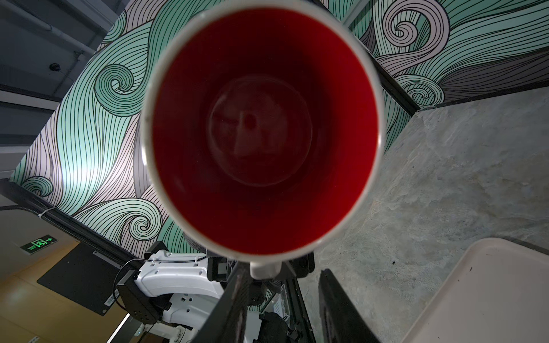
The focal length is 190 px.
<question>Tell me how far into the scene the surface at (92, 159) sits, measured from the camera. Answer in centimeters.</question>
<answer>62.6 centimeters</answer>
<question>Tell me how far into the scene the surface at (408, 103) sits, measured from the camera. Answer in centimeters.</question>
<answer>72.4 centimeters</answer>
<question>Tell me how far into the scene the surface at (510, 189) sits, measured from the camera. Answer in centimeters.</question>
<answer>33.1 centimeters</answer>
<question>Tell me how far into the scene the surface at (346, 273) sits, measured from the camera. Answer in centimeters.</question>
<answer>51.7 centimeters</answer>
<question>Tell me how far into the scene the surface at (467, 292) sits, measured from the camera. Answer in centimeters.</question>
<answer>29.5 centimeters</answer>
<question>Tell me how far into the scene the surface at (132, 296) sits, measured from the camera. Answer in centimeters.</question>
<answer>35.4 centimeters</answer>
